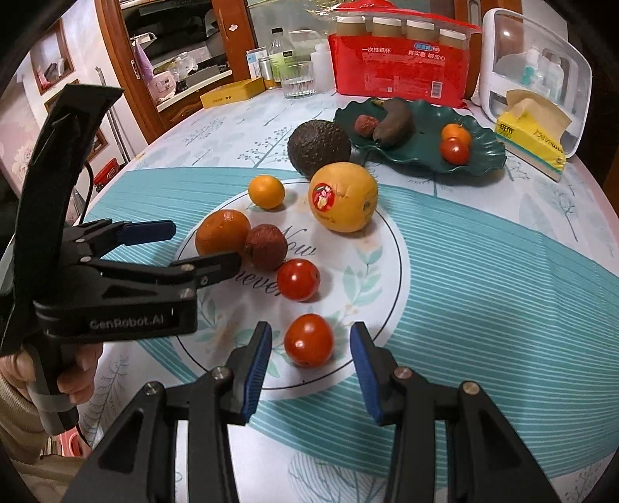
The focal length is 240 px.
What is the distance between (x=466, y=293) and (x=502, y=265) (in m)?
0.05

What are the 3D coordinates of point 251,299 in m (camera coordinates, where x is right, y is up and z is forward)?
(-0.042, -0.024, 0.165)

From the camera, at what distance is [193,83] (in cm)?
112.3

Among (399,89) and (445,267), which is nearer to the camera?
(445,267)

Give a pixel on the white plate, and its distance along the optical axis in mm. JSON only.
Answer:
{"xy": [391, 248], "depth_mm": 173}

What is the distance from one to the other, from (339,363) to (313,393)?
24 mm

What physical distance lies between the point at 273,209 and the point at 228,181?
0.304ft

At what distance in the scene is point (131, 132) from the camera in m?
0.98

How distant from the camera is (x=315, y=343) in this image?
12.0 centimetres

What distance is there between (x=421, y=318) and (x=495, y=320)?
0.195ft

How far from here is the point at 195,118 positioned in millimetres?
515

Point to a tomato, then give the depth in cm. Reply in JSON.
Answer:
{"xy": [308, 341], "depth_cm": 12.1}

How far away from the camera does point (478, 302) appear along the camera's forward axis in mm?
136

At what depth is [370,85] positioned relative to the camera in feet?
1.23

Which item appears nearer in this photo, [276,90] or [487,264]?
[487,264]

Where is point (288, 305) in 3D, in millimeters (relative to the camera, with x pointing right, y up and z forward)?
(-15, -27, 158)

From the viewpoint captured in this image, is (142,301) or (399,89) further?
(399,89)

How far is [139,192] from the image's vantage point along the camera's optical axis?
308 millimetres

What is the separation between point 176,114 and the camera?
1.09m
